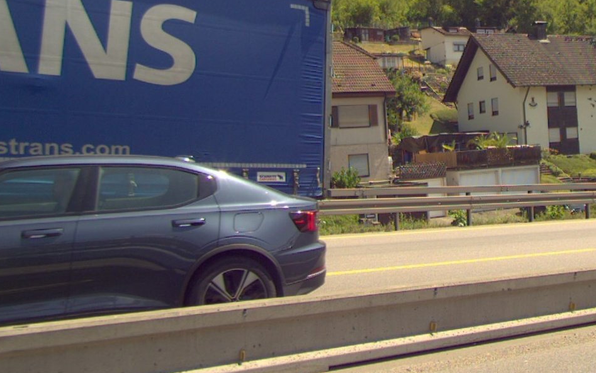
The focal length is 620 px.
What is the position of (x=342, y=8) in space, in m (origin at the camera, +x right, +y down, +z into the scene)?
(0.63, -2.38, 8.56)

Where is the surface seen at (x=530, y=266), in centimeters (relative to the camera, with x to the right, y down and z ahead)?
(315, 105, 807)

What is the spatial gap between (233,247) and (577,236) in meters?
8.05

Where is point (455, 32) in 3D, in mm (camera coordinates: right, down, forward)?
(19975, -18838, 76036)

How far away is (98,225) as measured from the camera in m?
4.86

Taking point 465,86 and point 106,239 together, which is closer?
point 106,239

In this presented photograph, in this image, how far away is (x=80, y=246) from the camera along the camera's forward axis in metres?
4.78

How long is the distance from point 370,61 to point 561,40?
48878 millimetres

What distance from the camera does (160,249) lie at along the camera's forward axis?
497 cm

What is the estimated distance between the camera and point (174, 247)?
16.5ft

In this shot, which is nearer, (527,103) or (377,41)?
(377,41)

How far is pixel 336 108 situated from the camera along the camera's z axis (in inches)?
351

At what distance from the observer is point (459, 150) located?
119 feet

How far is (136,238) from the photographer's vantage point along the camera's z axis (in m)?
4.90

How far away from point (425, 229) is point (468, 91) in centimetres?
4338

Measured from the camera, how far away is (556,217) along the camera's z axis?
14325 mm

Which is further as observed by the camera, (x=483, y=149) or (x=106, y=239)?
(x=483, y=149)

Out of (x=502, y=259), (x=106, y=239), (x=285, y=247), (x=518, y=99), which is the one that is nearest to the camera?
(x=106, y=239)

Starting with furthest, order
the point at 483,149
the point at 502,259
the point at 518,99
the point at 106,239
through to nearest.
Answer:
1. the point at 518,99
2. the point at 483,149
3. the point at 502,259
4. the point at 106,239

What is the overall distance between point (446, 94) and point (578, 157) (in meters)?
15.7

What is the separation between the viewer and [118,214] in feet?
16.0

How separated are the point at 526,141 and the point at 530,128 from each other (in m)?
9.68

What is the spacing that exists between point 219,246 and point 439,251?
529cm
